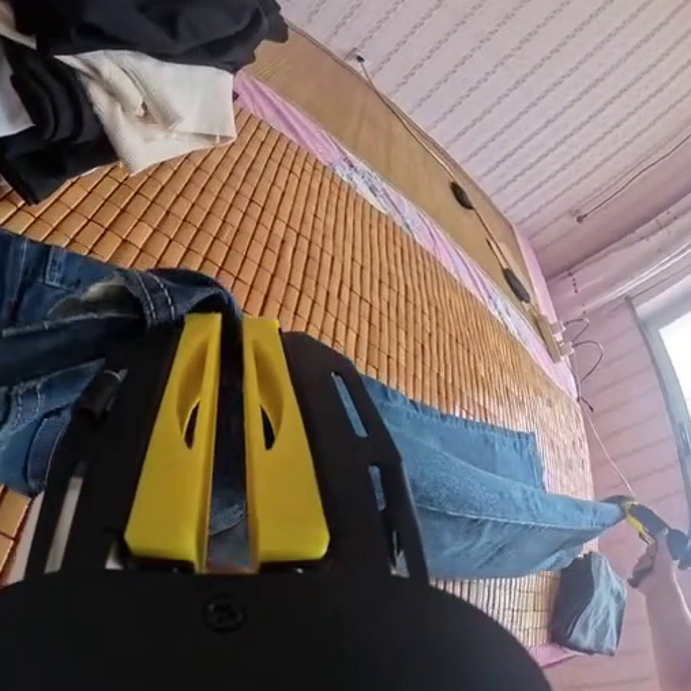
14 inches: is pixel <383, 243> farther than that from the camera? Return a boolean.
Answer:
true
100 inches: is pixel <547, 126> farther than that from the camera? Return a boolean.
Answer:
false
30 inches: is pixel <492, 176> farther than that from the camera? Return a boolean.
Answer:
true
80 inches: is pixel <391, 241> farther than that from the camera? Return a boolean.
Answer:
false
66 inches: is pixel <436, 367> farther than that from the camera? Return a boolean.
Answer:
false
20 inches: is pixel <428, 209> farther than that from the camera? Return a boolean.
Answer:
true
